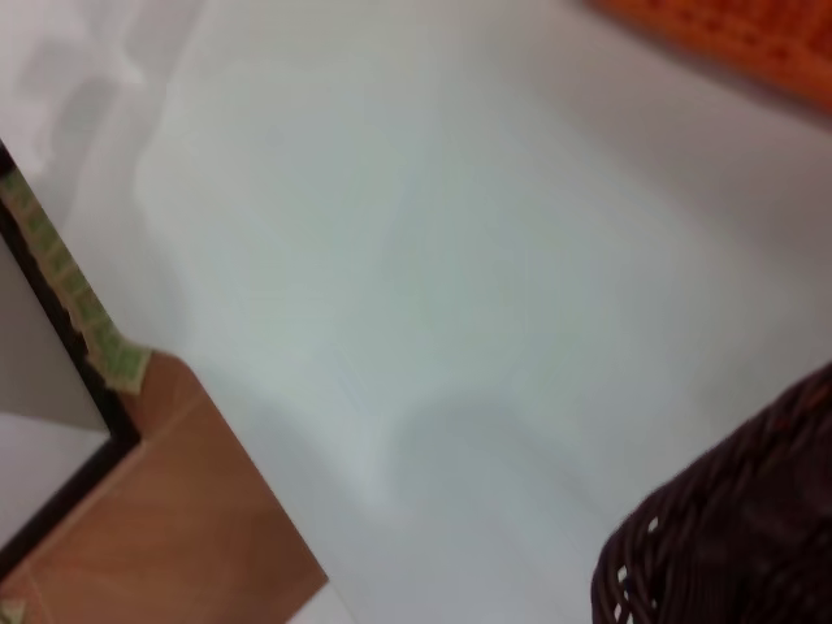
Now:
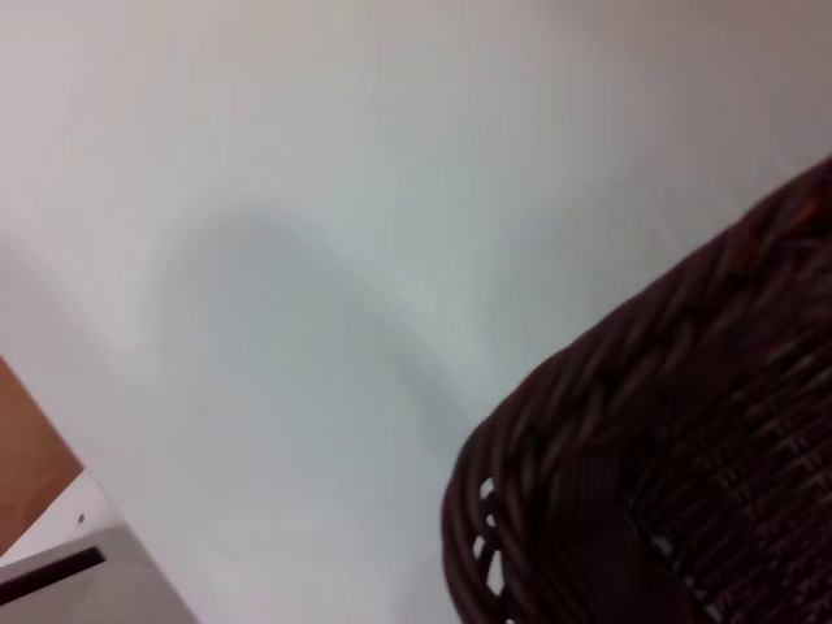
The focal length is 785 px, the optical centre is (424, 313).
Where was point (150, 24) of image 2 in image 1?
[400, 275]
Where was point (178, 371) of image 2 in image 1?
[412, 517]
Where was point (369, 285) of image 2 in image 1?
[555, 453]
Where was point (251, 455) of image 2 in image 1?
[465, 584]
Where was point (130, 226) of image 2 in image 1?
[381, 411]
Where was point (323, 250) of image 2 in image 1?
[519, 427]
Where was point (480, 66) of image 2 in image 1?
[632, 297]
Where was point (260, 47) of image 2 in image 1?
[475, 288]
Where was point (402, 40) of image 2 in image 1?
[575, 281]
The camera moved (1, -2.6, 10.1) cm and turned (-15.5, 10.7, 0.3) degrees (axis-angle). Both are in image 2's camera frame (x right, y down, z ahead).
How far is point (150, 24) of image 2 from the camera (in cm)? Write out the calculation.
Same point in image 1: (400, 275)
Lens distortion: small
With the camera's turn undone = (400, 275) rotated by (15.5, -10.7, -0.3) degrees = (244, 50)
Disparity in x = 244 - 150 = 94 px
Pixels from centre = 244 - 424 = -180 px
Depth = (focal length * move right - pixels from centre * move ahead) / disparity = (785 * 1 - (-180) * 10.1) / 94 = (785 - (-1818)) / 94 = 2603 / 94 = 27.7 cm
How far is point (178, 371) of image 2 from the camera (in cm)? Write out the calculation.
Same point in image 1: (412, 517)
Lens distortion: small
With the camera's turn undone = (412, 517) rotated by (15.5, -10.7, -0.3) degrees = (266, 302)
Disparity in x = 266 - 178 = 88 px
Pixels from centre = 266 - 424 = -158 px
Depth = (focal length * move right - pixels from centre * move ahead) / disparity = (785 * 1 - (-158) * 10.1) / 88 = (785 - (-1595.8)) / 88 = 2380.8 / 88 = 27.1 cm
